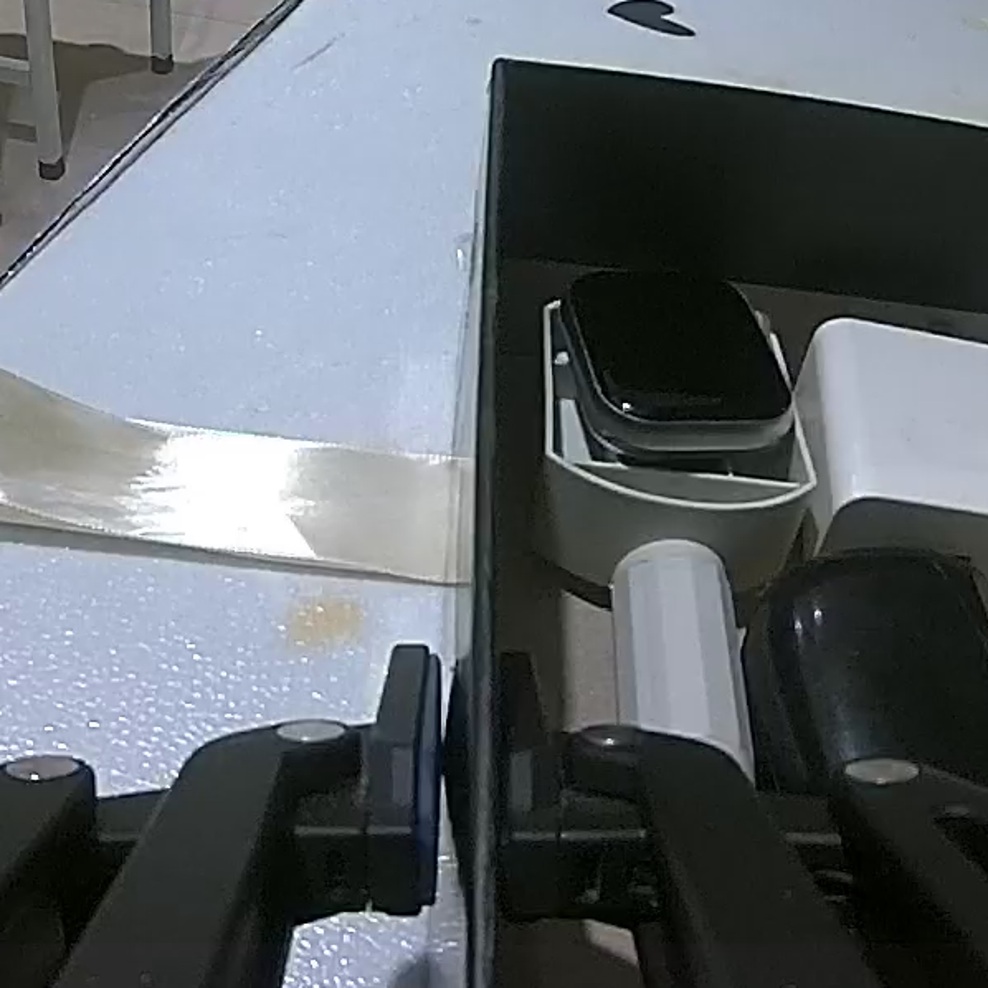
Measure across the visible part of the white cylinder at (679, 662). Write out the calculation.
Actual size ≈ 1.8 cm
Opposite edges: (616, 670), (736, 655)
Apparent size = √((736 - 616)² + (670 - 655)²) = 121 px
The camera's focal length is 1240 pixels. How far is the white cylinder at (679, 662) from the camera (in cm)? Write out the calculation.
Distance from the camera = focal length · actual size / apparent size = 1240 · 1.8 / 121 = 18.4 cm
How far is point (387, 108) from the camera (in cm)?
33.7
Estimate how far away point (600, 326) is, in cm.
22.0
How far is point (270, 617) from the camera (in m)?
0.20
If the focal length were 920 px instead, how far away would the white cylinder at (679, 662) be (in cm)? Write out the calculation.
Distance from the camera = focal length · actual size / apparent size = 920 · 1.8 / 121 = 13.7 cm
